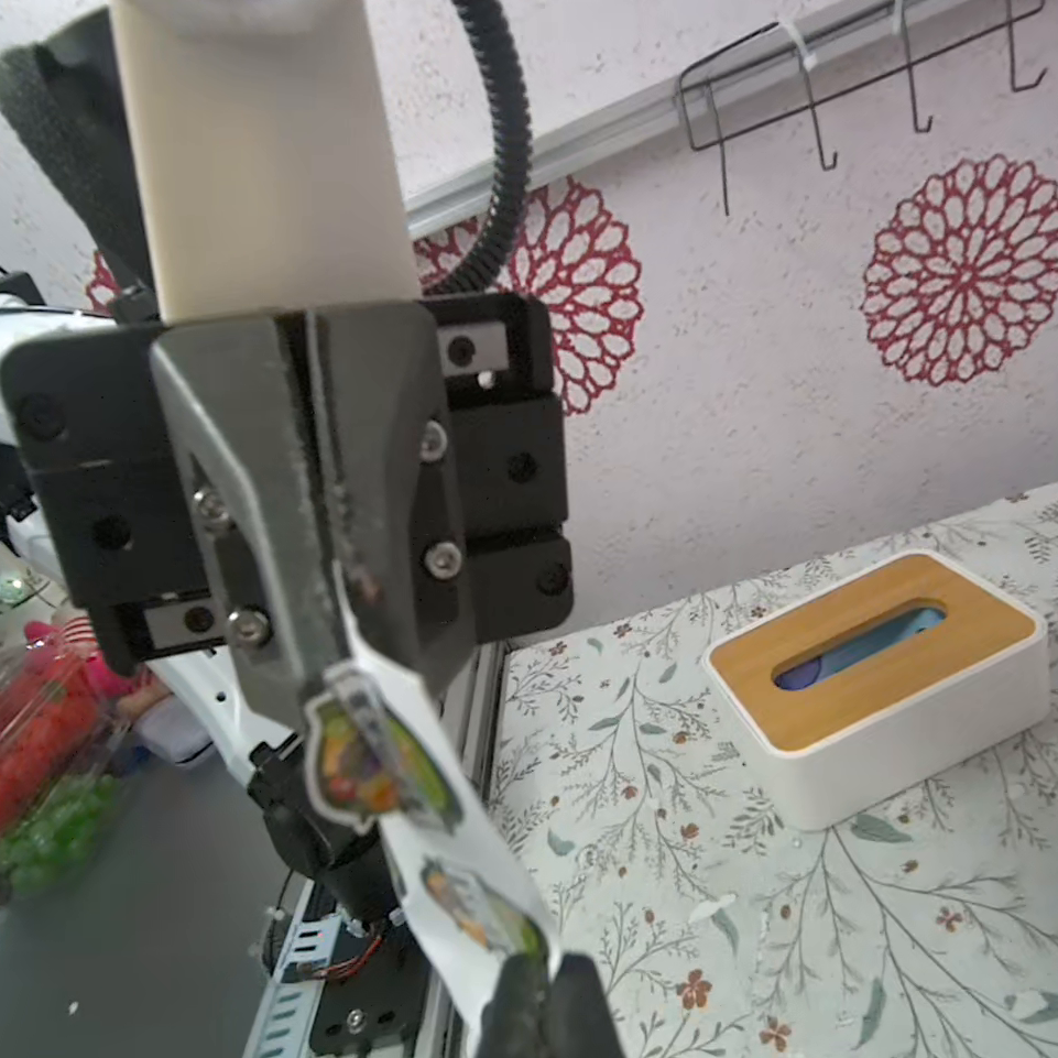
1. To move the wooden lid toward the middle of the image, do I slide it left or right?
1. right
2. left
2. left
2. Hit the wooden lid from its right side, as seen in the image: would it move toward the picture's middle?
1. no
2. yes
2. yes
